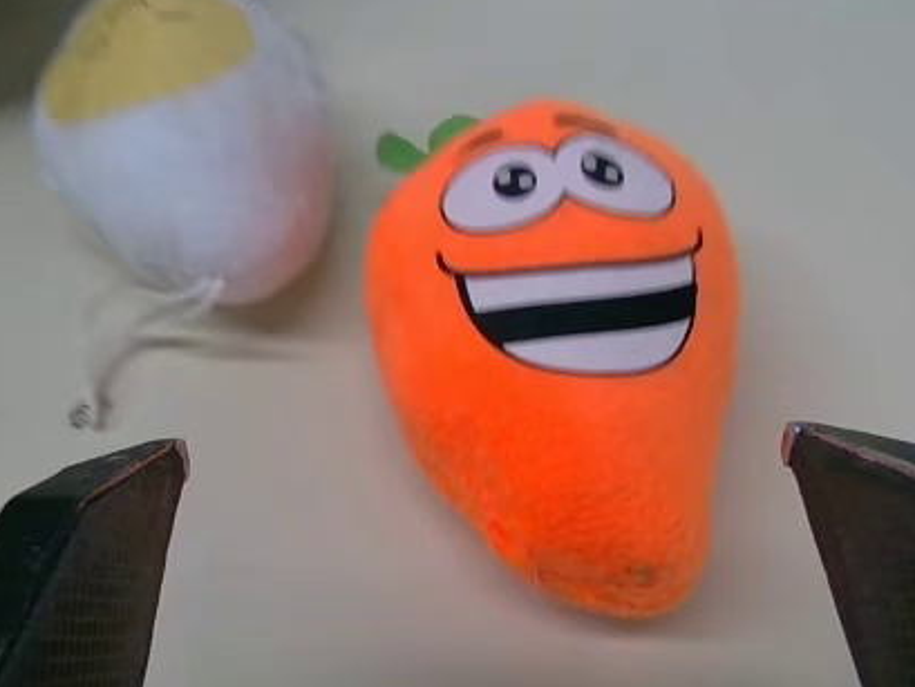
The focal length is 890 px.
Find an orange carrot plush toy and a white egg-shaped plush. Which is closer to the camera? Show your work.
Orange carrot plush toy: at (553, 274), depth: about 15.1 cm
White egg-shaped plush: at (180, 106), depth: about 17.7 cm
Comparison: 15.1 < 17.7
Closer to the camera: orange carrot plush toy
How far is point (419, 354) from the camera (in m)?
0.154
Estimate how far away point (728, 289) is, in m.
0.160
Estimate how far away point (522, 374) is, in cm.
14.4
